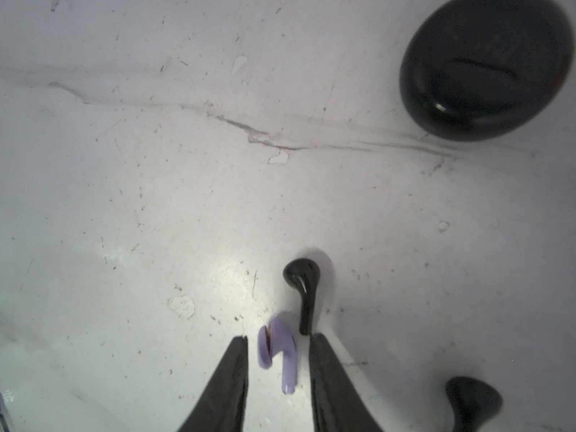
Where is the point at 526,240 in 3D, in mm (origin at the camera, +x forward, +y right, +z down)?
(95, 88, 8)

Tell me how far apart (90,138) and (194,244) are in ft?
0.358

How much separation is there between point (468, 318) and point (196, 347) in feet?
0.420

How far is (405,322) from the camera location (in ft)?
0.345

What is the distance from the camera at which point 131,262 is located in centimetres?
14.6

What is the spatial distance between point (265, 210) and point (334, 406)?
0.263 feet

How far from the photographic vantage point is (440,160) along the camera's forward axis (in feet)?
0.337

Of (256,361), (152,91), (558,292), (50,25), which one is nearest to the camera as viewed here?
(558,292)

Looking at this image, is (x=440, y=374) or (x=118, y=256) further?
(x=118, y=256)

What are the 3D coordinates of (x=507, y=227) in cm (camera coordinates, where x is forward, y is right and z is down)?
(9.6, 8.3, 0.4)

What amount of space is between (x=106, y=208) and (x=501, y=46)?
0.680ft

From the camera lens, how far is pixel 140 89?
0.484 feet

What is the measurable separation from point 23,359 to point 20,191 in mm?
118

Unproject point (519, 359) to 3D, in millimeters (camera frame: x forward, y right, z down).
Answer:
(95, 85, 49)

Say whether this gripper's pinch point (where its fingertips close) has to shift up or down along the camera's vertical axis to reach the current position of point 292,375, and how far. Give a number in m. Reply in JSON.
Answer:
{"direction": "down", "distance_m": 0.020}

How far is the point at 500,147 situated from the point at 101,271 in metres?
0.219

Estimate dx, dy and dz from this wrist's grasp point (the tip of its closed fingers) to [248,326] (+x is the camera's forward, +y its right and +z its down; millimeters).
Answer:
(28, -14, 5)

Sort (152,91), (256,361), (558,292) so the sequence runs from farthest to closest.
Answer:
(152,91) → (256,361) → (558,292)

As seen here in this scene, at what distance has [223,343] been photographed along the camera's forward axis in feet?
0.418

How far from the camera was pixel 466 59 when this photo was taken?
83mm

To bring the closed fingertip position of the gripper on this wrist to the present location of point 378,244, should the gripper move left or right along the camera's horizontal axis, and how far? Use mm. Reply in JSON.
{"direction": "right", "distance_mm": 45}

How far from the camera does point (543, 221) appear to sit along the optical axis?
9.4 cm

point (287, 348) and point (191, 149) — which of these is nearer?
point (287, 348)

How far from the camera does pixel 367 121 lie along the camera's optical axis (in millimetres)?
111

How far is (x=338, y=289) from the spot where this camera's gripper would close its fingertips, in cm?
3.7

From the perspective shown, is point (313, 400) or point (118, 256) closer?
point (313, 400)

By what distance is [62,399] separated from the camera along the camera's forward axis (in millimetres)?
159
